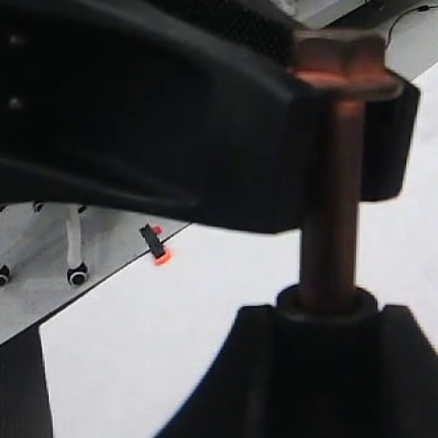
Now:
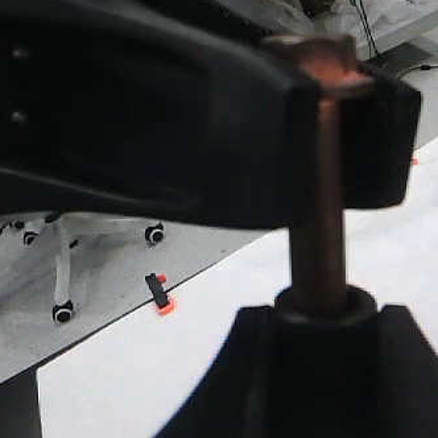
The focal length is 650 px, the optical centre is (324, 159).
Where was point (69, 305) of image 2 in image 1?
[82, 268]
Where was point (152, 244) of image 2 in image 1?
hidden
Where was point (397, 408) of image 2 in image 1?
on the gripper
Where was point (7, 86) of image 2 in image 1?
moved
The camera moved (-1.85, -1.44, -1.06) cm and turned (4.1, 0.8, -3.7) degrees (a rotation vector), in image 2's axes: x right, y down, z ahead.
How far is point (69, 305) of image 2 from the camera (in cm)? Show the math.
In image 1: (82, 268)
Lens distortion: small
Corrected for the turn = (82, 268) rotated by (-4.1, -0.8, 3.7) degrees = (60, 301)
Shift in x = 60 - 69 = -9 px, too small to triangulate
Depth: about 181.3 cm
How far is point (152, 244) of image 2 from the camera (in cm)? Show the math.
In image 1: hidden, so can't triangulate
Depth: about 197.1 cm
